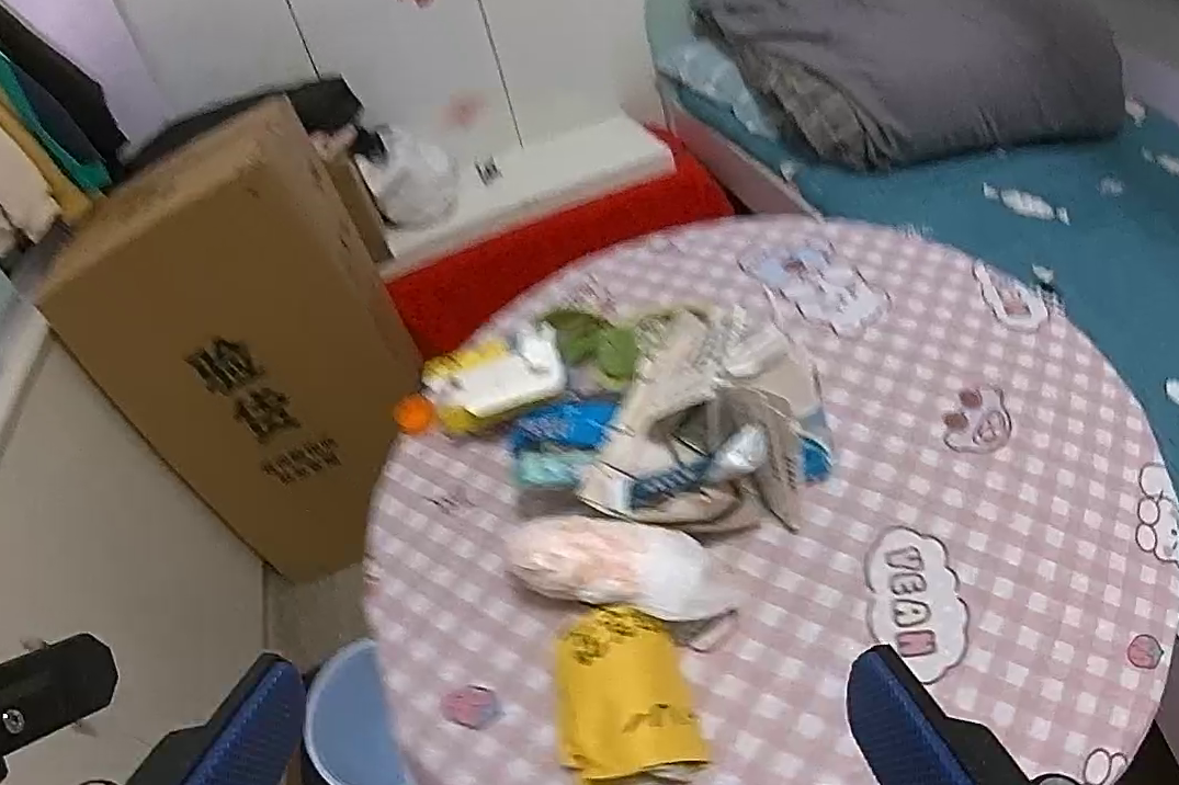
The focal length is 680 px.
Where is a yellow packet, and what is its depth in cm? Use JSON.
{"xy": [630, 727], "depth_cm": 29.4}
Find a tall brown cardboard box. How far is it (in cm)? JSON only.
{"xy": [222, 296], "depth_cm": 85.0}
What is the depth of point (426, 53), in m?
1.287
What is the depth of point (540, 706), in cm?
35.5
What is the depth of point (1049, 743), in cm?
26.5
